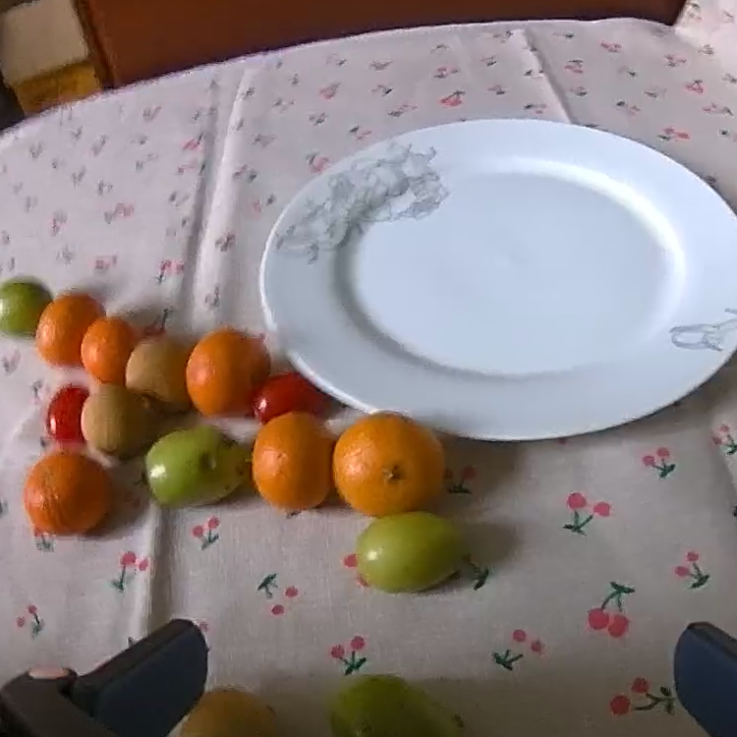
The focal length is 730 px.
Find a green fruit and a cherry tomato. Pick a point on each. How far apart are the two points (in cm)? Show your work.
Green fruit: pixel (391, 729), depth ≈ 17.0 cm
Cherry tomato: pixel (288, 392), depth ≈ 24.9 cm
Gap in the image plane ≈ 9.7 cm
Depth gap = 24.9 − 17.0 = 7.9 cm
Distance = √(gap in the image plane² + depth gap²) = √(9.7² + 7.9²) = 12.5 cm
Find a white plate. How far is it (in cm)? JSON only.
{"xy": [484, 276], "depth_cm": 29.0}
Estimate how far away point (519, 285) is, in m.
0.285
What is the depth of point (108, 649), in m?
0.211
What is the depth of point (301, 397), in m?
0.250
